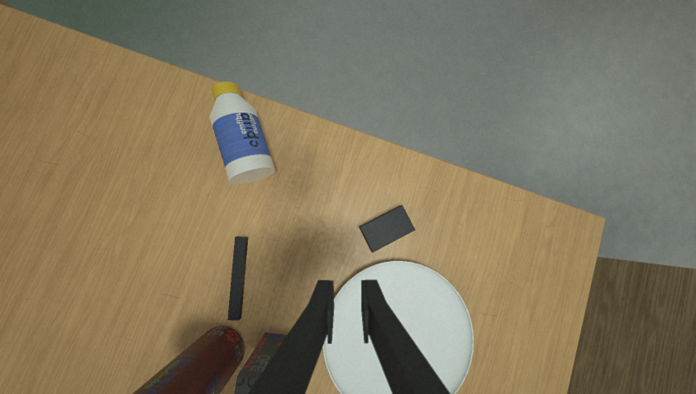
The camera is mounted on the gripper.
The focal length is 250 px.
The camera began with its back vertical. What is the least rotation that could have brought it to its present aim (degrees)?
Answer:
83 degrees
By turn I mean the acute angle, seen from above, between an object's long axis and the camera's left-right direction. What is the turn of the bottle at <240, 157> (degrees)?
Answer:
71 degrees
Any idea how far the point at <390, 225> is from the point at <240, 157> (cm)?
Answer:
18 cm
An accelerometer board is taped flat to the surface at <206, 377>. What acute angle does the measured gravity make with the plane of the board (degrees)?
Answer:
0 degrees
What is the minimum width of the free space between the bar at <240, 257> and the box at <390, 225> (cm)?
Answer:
13 cm
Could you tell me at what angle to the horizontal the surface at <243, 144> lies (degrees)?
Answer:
14 degrees
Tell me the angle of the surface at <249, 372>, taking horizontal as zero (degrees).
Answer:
90 degrees
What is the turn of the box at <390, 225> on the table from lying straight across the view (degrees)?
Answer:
27 degrees
